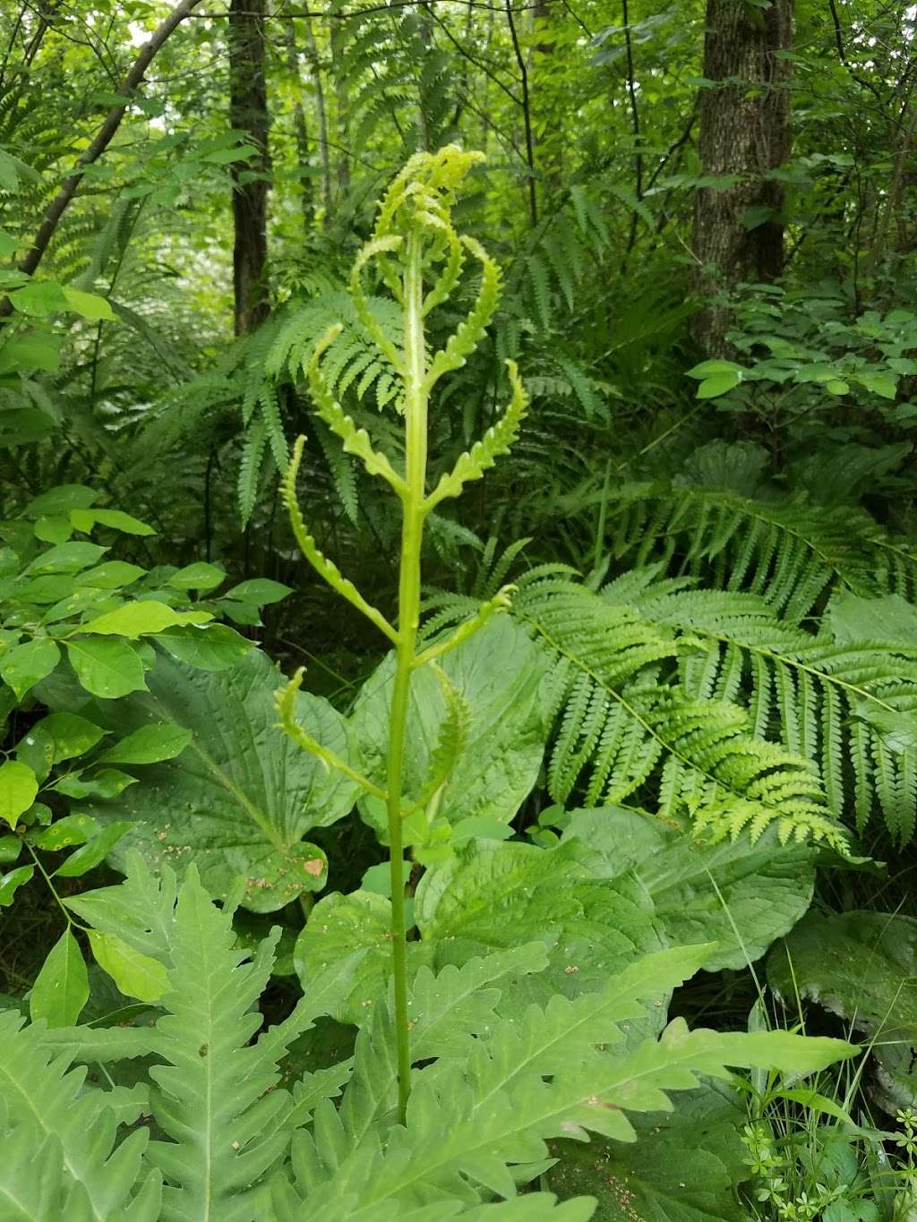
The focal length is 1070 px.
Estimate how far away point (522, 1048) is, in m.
0.64
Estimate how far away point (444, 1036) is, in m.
0.72
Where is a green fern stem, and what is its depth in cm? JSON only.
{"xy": [405, 629], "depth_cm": 54.0}
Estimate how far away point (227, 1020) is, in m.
0.70
